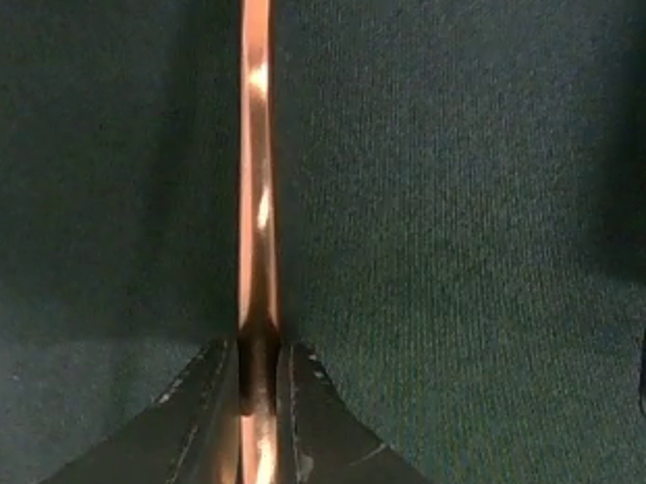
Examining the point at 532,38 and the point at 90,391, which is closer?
the point at 532,38

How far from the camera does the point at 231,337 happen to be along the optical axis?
0.16 m

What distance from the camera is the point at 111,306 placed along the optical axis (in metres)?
0.15

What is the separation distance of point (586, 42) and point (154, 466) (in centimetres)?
8.9

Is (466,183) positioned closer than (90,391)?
Yes

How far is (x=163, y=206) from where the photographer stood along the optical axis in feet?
0.47

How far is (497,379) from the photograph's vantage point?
6.08 inches

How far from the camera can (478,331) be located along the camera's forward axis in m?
0.15

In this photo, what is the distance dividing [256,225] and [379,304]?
2.8 centimetres

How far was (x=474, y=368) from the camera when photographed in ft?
0.51

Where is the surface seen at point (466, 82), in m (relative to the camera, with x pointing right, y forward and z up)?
(0.023, 0.131, 0.025)

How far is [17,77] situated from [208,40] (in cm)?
3.3

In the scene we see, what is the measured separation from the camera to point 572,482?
0.539 feet

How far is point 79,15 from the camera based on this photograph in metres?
0.13

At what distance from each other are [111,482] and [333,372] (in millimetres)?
79

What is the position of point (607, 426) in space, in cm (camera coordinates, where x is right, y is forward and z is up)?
(5.5, 15.7, -3.6)

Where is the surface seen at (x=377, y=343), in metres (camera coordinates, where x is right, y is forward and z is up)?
(0.010, 0.154, -0.019)

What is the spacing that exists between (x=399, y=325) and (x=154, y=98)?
0.06 meters

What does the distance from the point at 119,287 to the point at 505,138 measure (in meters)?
0.07

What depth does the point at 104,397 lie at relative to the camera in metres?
0.17
